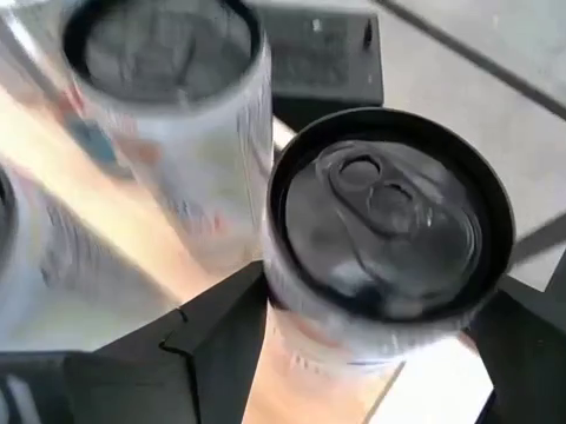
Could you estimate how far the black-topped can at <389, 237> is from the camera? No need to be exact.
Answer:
Roughly 84 mm.
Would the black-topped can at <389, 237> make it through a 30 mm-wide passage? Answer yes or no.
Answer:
No.
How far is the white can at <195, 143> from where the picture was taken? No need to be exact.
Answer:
Roughly 113 mm.
